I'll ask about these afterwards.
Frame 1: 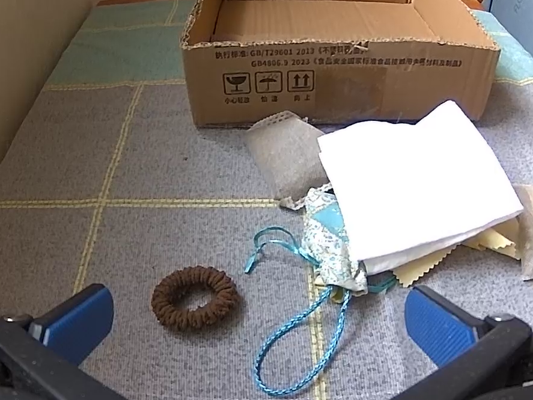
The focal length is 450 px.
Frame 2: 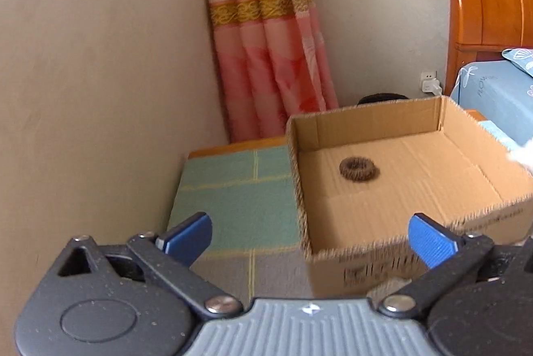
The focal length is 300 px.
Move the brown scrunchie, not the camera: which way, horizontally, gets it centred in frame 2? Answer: Left.
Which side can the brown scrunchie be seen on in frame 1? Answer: Left.
